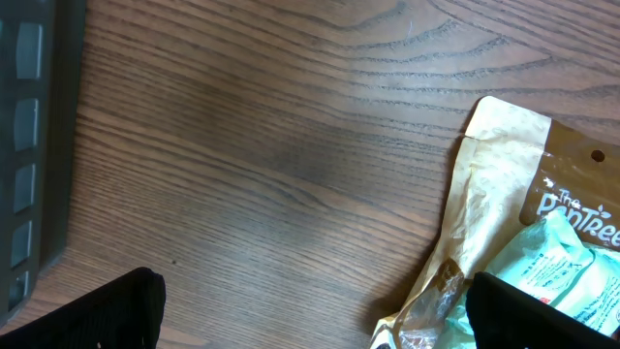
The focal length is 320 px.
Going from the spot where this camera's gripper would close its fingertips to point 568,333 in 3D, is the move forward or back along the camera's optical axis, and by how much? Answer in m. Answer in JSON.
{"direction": "back", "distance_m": 0.035}

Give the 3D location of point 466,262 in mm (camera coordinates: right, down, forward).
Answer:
(96, 54, 193)

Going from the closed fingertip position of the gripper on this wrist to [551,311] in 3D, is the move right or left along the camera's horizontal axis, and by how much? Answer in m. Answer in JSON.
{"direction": "right", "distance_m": 0.054}

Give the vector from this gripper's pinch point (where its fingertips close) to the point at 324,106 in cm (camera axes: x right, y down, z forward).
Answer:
(0.9, -7.8, 10.4)

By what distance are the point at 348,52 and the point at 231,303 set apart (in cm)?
20.4

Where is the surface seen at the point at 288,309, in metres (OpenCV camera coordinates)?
(-0.018, 0.106, 0.247)

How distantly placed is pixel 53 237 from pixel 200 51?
0.555ft

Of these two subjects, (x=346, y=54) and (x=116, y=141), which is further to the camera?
(x=116, y=141)

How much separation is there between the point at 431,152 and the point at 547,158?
67 mm

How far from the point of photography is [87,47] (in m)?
0.196

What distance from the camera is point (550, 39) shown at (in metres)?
0.181

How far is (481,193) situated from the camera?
19.1 cm

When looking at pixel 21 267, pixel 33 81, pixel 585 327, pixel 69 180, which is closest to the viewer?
pixel 585 327

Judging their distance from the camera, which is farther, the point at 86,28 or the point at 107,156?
the point at 107,156

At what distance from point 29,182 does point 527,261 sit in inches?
10.69

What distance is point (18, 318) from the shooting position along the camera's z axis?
263 mm

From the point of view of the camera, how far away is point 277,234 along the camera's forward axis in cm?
22.8

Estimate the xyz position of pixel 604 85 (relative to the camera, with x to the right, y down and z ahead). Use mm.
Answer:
(176, -54, 187)

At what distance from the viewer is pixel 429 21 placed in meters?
0.182

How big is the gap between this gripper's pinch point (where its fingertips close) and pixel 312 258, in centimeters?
14.0

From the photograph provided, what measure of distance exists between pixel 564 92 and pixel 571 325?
0.181 m

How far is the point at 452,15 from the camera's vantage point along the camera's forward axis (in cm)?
18.0

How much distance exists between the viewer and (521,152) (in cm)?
19.0

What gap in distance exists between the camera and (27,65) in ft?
0.487

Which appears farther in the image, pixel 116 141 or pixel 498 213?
pixel 116 141

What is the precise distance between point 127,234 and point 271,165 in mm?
124

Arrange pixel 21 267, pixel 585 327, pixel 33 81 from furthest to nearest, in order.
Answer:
pixel 21 267
pixel 33 81
pixel 585 327
